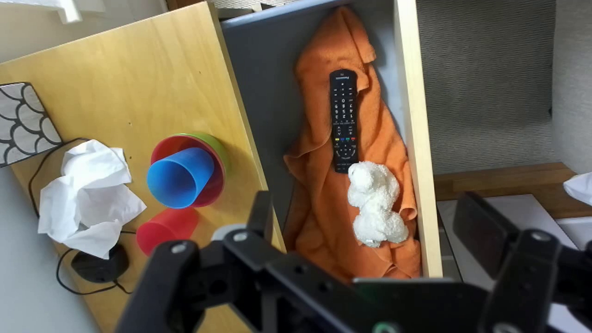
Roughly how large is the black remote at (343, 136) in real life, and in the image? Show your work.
True size ≈ 20.9 cm
Edge pixels: (342, 69), (345, 173)
Size in pixels = sqrt((345 - 342)^2 + (173 - 69)^2) = 104 px
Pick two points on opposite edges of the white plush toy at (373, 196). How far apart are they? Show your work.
True size ≈ 15.7 cm
Edge pixels: (366, 161), (382, 240)
Size in pixels = sqrt((382 - 366)^2 + (240 - 161)^2) = 81 px
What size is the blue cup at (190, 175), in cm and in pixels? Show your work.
True size ≈ 9.5 cm
Edge pixels: (151, 192), (214, 166)
Size in pixels = sqrt((214 - 151)^2 + (192 - 166)^2) = 68 px
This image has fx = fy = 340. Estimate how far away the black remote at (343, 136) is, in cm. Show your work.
Depth = focal length * true size / size in pixels = 340 * 20.9 / 104 = 68.3 cm
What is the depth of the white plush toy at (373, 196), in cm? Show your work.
Depth = focal length * true size / size in pixels = 340 * 15.7 / 81 = 65.9 cm
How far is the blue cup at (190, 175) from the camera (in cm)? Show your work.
Depth = focal length * true size / size in pixels = 340 * 9.5 / 68 = 47.5 cm
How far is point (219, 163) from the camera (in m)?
0.494
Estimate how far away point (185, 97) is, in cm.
52.6
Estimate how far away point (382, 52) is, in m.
0.660
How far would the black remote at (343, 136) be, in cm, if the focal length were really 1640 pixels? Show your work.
Depth = focal length * true size / size in pixels = 1640 * 20.9 / 104 = 329.6 cm
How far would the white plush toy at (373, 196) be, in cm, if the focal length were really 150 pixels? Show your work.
Depth = focal length * true size / size in pixels = 150 * 15.7 / 81 = 29.1 cm
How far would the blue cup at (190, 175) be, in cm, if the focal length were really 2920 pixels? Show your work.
Depth = focal length * true size / size in pixels = 2920 * 9.5 / 68 = 407.9 cm
